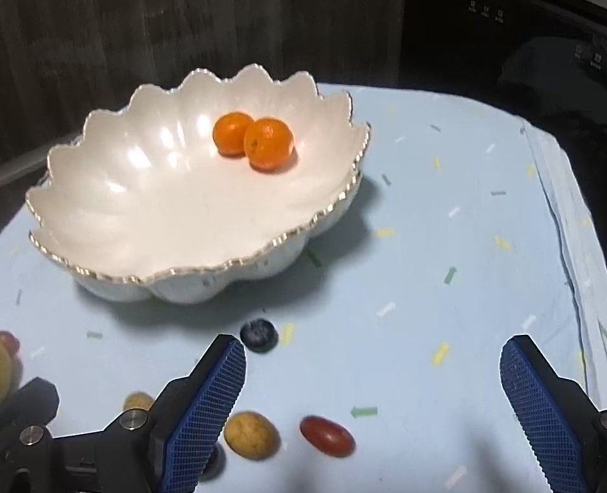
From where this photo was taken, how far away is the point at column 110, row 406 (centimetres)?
21.6cm.

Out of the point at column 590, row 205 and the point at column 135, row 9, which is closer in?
The point at column 590, row 205.

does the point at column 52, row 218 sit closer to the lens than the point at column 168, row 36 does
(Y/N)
Y.

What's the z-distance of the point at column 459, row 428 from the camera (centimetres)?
18.9cm.

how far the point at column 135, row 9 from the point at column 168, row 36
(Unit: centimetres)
7.4cm.

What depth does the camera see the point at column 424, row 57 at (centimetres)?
61.3cm.

